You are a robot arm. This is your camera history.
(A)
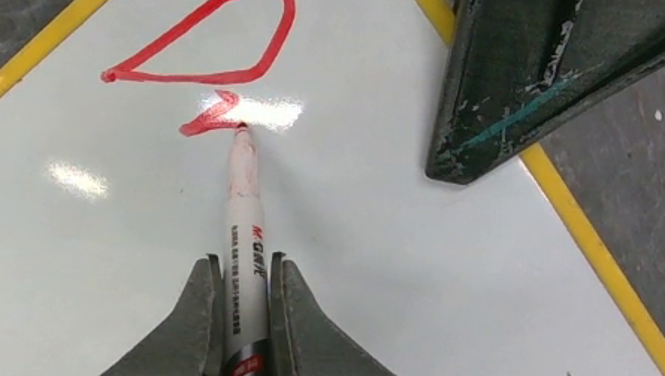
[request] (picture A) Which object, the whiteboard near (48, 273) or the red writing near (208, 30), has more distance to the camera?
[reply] Of the whiteboard near (48, 273) and the red writing near (208, 30), the one with the larger depth is the whiteboard.
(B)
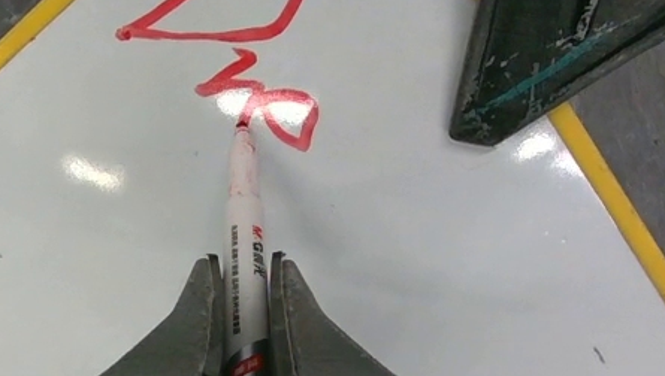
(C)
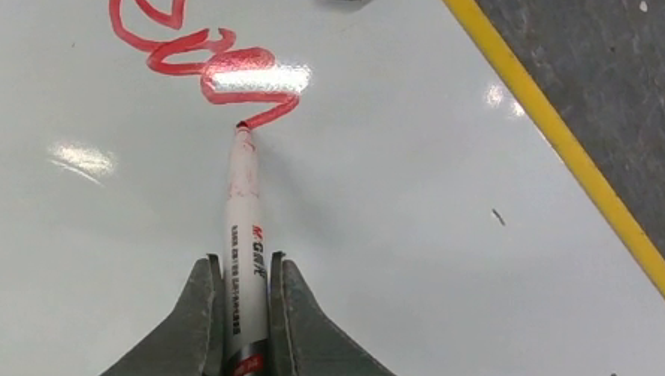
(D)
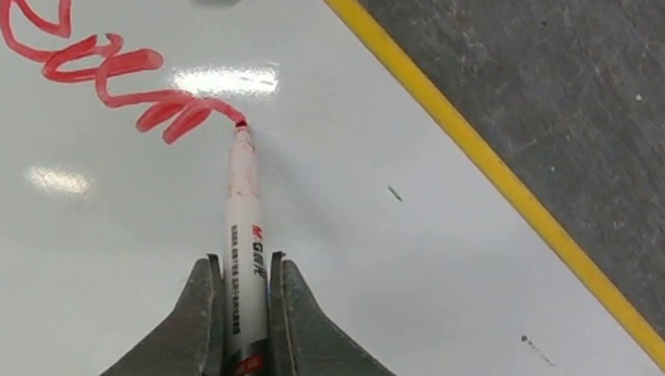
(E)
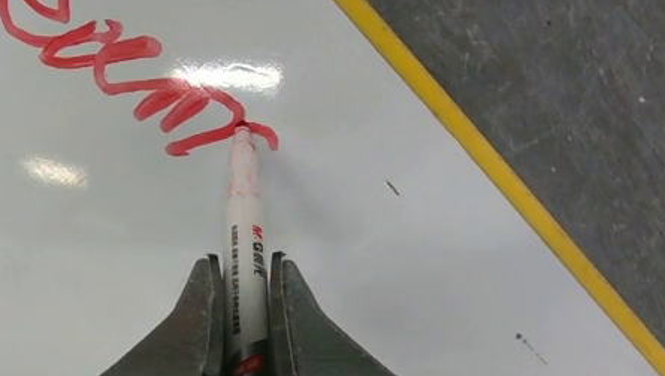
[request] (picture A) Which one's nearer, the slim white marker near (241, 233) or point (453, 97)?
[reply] From the camera's viewpoint, the closer of the slim white marker near (241, 233) and point (453, 97) is the slim white marker near (241, 233).
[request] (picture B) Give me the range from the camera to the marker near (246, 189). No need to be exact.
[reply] Along the camera's viewing axis, the marker near (246, 189) is 6 inches out.
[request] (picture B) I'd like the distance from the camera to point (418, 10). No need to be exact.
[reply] Point (418, 10) lies at roughly 7 inches from the camera.
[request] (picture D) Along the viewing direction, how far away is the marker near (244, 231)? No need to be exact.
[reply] The range from the camera to the marker near (244, 231) is 5 inches.
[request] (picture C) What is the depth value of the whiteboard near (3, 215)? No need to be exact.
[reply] Looking through the camera, the whiteboard near (3, 215) is about 8 inches away.
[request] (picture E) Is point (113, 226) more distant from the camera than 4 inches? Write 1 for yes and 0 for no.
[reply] 1
